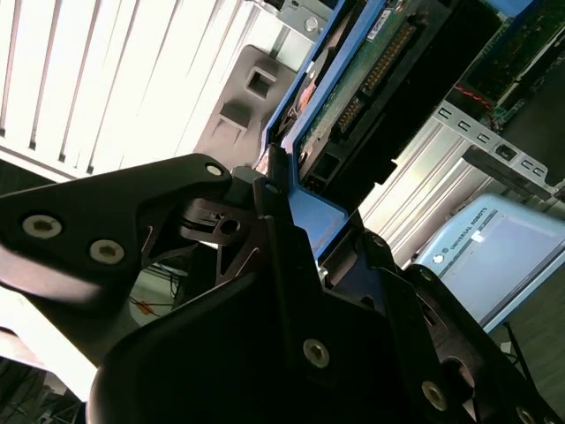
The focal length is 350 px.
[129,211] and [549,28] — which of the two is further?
[549,28]

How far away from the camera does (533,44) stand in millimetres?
348

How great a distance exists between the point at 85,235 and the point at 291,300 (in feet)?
0.145

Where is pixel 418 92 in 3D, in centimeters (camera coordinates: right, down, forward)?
(4.6, -4.0, 11.8)

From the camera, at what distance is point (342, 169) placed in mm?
133

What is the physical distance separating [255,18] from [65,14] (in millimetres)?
218

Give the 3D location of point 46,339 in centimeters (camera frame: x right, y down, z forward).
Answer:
(-4.5, 2.5, 6.6)

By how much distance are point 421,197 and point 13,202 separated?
20.77 inches

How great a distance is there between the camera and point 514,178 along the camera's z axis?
0.343m

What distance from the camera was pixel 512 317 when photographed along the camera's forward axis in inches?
74.35

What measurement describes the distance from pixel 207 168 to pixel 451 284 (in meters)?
0.571

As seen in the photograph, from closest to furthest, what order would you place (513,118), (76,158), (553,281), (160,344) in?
(160,344) → (513,118) → (76,158) → (553,281)

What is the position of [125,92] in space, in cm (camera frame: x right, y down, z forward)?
(-19.9, -15.0, 44.4)

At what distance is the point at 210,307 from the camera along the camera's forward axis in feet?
0.236

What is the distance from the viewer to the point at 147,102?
1.479ft

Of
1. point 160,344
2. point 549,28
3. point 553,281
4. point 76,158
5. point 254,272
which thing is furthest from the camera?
point 553,281

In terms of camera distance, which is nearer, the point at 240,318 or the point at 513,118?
the point at 240,318

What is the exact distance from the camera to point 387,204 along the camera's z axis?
53.2cm

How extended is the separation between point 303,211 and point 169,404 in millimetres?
91

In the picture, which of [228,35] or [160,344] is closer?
[160,344]

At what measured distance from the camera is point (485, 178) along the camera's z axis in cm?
51.2

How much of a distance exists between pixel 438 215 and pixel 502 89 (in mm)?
223

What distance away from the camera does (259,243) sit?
9.4 cm
